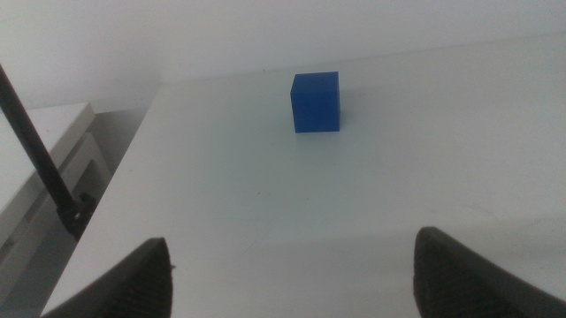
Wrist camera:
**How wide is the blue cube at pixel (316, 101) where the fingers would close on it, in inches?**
Around 1.9 inches

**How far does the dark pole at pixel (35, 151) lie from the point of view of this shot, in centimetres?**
Around 41.0 centimetres

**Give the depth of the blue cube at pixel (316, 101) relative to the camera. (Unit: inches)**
Around 16.0 inches

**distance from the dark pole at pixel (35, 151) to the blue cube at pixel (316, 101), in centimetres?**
Around 29.0 centimetres

